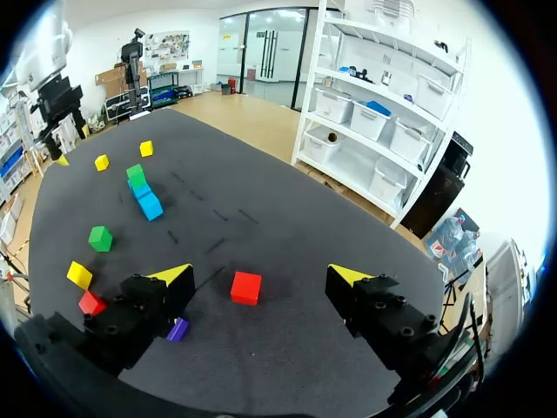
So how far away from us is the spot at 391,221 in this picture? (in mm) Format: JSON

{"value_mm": 1327}

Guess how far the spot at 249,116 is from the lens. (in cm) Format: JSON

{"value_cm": 251.6}

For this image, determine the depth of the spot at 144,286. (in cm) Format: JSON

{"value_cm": 6.6}

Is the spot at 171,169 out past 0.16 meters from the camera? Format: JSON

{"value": true}

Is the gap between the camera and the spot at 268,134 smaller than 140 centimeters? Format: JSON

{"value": false}

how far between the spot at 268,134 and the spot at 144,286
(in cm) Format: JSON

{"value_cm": 224.8}

